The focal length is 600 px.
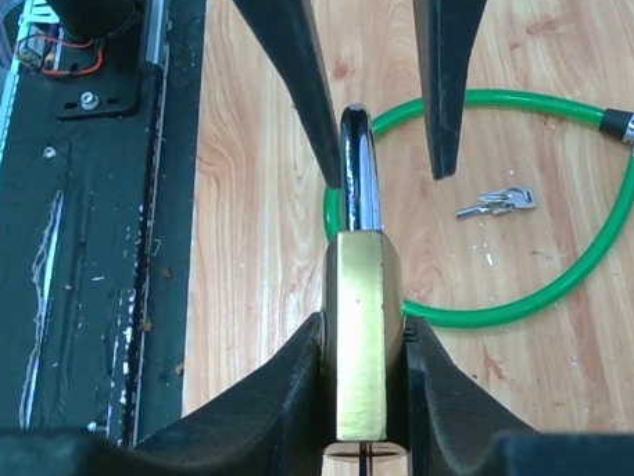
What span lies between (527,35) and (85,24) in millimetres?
356

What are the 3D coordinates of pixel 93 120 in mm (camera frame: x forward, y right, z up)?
(507, -176, 94)

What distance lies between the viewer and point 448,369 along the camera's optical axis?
10.2 cm

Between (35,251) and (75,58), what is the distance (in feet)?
0.561

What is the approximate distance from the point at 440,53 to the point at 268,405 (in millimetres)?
94

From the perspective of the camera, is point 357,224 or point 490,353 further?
point 490,353

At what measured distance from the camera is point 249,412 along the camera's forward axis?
3.44 inches

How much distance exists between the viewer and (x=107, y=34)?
52.0 centimetres

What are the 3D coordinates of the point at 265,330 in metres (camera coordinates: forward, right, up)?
(0.409, -0.033, -0.063)

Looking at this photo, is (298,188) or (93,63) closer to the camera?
(298,188)

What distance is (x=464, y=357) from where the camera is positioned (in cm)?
37.7

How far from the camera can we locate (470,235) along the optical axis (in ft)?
1.344

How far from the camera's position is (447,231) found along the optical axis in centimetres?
41.4

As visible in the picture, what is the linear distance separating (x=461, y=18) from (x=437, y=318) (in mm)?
270

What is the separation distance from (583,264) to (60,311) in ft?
1.188

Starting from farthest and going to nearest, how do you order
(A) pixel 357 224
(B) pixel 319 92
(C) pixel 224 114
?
(C) pixel 224 114 > (B) pixel 319 92 > (A) pixel 357 224

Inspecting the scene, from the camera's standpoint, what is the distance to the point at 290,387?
9.6 cm

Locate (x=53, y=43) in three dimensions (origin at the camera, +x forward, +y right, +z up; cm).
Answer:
(54.0, -22.0, 16.4)

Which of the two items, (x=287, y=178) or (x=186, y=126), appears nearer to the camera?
(x=287, y=178)

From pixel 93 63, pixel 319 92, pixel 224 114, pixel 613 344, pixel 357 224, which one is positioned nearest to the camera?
pixel 357 224

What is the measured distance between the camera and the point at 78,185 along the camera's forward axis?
0.483 meters

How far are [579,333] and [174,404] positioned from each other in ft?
0.892

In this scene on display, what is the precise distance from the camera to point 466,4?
5.25 inches
